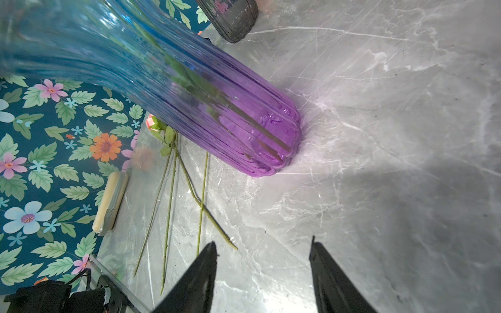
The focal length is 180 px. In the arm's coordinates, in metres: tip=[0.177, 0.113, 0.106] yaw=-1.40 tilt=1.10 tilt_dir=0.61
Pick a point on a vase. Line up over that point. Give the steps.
Vase: pixel (117, 44)
Where the gripper would land: (328, 248)
Offset right in the image ≈ -0.066 m
Offset up in the image ≈ 0.125 m
Image right, in the arm's axes = (cos(yaw), sin(yaw)) = (cos(-1.40), sin(-1.40)) = (0.170, -0.985)
Image up, in the arm's axes = (-sin(yaw), cos(yaw)) = (0.985, 0.170)
Move = offset right × image right + offset up × image up = -0.066 × (0.170, -0.985) + 0.125 × (0.985, 0.170) = (0.112, 0.086) m
Target = tip + move = (0.177, 0.113) + (0.112, 0.086) = (0.289, 0.199) m
Length of the move = √(0.112² + 0.086²) = 0.141 m
Lined up to begin with (within 0.02 m)? 0.141 ≥ 0.02, so no
